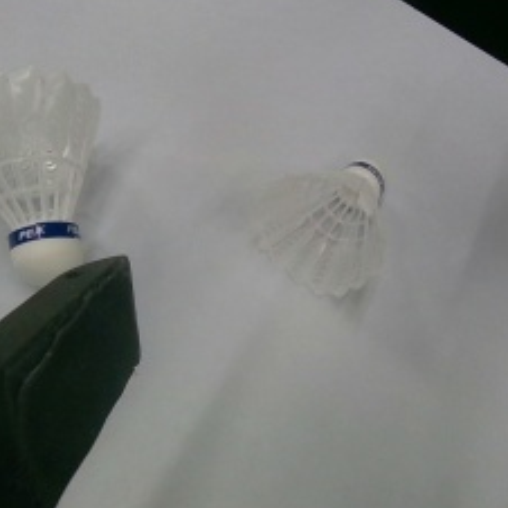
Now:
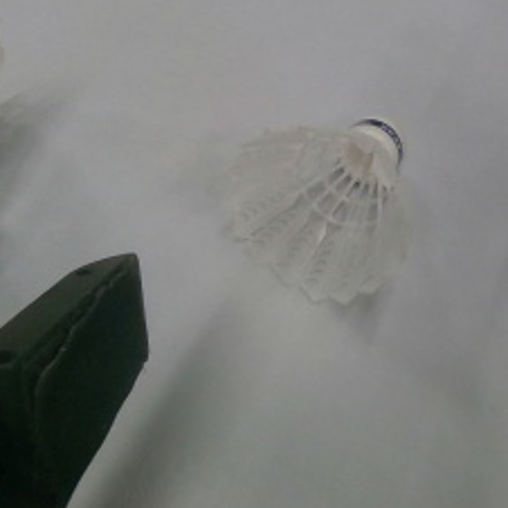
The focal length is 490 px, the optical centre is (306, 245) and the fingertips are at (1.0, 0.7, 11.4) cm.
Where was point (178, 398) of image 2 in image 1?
[213, 378]
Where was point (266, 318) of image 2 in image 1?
[281, 307]
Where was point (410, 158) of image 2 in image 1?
[390, 189]
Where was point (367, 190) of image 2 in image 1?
[357, 214]
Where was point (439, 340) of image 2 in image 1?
[411, 327]
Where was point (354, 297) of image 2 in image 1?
[346, 292]
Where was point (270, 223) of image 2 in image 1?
[286, 238]
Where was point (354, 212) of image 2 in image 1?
[347, 231]
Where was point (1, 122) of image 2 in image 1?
[91, 163]
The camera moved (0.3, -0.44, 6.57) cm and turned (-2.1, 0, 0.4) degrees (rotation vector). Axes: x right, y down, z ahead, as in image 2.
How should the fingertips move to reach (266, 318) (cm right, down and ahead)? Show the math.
Match in image 1: (281, 307)
Lens distortion: small
Corrected for the turn = (281, 307) rotated by (2.1, 0, -0.4) degrees = (281, 289)
Shift in y = 289 - 318 = -29 px
Pixels from centre = 289 - 245 = 44 px
Depth = (focal length * move down - pixels from centre * move ahead) / shift = (490 * (-0.44) - 44 * 6.57) / (-29) = (-215.6 - 289.08) / (-29) = -504.68 / (-29) = 17.4 cm
Right of the camera = (x - centre x) * depth / focal length = (266 - 306) * 17.4 / 490 = -1.4 cm
Down from the camera = (y - centre y) * depth / focal length = (318 - 245) * 17.4 / 490 = 2.6 cm
Offset = (right, down, depth) - fingertips = (-1.4, 2.6, 17.4) - (1.0, 0.7, 11.4) = (-2.4, 1.9, 6.0) cm
If I closed now, would that point be between the fingertips? no
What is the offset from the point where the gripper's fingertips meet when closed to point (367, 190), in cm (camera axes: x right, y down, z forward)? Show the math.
Match in image 1: (357, 214)
Lens distortion: small, but the point shifts too little to triangulate reliably
Depth by eye: about 20.5 cm
Right of the camera = (x - centre x) * depth / focal length = (367 - 306) * 20.5 / 490 = 2.6 cm
Down from the camera = (y - centre y) * depth / focal length = (190 - 245) * 20.5 / 490 = -2.3 cm
Offset = (right, down, depth) - fingertips = (2.6, -2.3, 20.5) - (1.0, 0.7, 11.4) = (1.6, -3.0, 9.1) cm
If I closed now, would that point be between the fingertips? no
